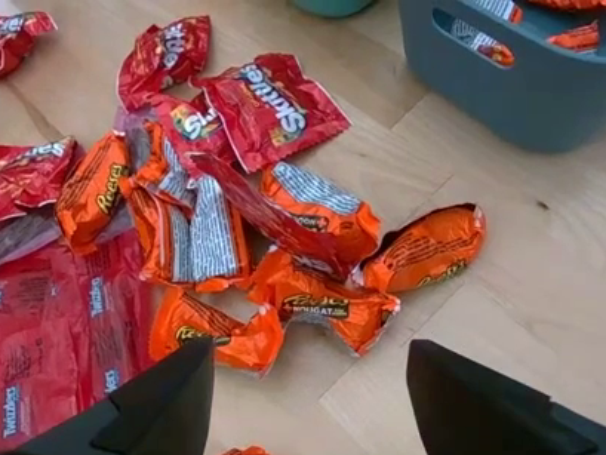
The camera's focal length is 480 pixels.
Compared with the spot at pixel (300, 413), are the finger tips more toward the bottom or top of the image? The finger tips are closer to the top edge than the spot at pixel (300, 413).
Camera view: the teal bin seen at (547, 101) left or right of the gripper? Should be right.
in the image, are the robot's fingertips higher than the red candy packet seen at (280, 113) No.
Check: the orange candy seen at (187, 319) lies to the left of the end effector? Yes.
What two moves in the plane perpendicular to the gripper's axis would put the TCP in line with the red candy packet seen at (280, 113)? Shift 0.3 centimeters left and 4.2 centimeters up.
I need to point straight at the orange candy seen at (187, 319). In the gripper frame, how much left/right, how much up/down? Shift 5.1 centimeters left and 5.3 centimeters down.
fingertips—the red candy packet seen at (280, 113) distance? Roughly 20.5 centimeters.
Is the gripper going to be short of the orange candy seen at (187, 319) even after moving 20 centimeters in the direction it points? No.
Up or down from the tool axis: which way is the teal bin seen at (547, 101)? Go up.
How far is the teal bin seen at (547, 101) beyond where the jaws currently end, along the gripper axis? About 13.2 centimeters along the axis.
